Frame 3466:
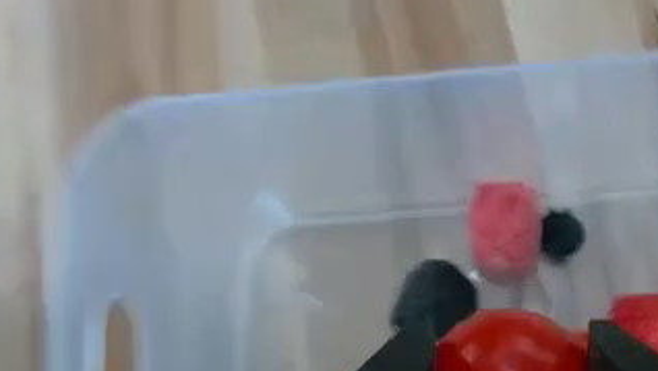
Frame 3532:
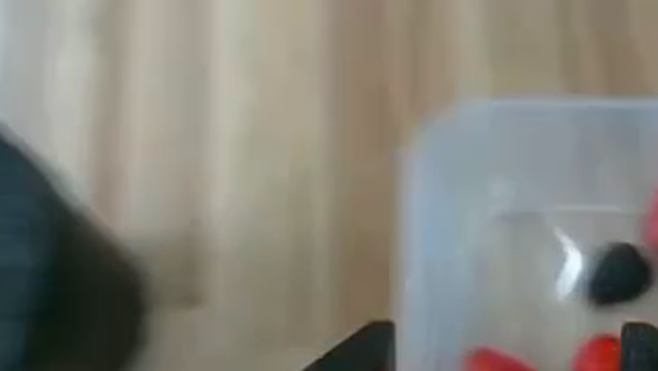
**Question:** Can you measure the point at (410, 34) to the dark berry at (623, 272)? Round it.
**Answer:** roughly 15 cm

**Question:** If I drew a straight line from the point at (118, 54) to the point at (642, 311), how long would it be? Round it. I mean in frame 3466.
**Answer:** ~19 cm

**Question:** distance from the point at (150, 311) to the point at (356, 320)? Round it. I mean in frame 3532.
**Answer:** It's about 9 cm.

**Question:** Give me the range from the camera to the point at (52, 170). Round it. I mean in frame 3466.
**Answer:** The depth is 25 cm.

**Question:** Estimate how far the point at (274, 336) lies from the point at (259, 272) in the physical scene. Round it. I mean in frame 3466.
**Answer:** Straight line: 2 cm.

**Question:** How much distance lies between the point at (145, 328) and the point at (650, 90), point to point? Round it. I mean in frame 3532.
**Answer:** About 24 cm.

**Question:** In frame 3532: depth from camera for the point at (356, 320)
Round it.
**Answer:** Around 28 cm.

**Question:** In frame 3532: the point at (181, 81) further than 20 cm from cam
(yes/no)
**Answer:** Yes.

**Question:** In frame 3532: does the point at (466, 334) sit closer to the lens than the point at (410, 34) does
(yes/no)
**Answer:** Yes.

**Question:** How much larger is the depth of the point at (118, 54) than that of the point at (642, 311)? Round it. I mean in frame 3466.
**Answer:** 9 cm farther.

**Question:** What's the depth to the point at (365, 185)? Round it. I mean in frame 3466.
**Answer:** It's about 22 cm away.

